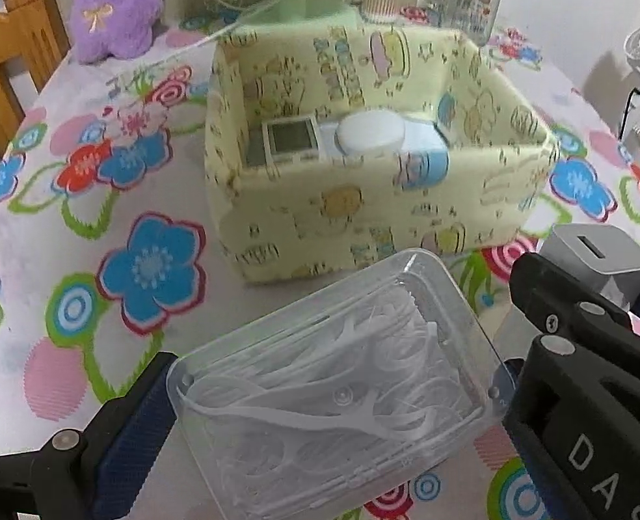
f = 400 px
farthest of the point at column 543, row 177 and the point at column 95, row 282: point at column 95, row 282
closer to camera (the point at column 317, row 315 vs the point at column 577, row 17): point at column 317, row 315
camera depth of the point at column 66, row 79 (cm): 41.3
camera range to the point at column 54, row 390 (cm): 21.0
depth reading for the point at column 350, row 7 (cm): 46.5
dist the point at column 54, row 390 to the point at column 577, row 17 (cm): 93.0
the point at column 95, row 282 ↔ the point at column 350, row 7 distance (cm): 46.2
the point at column 317, row 315 / the point at column 66, row 79 distance (cm): 51.7
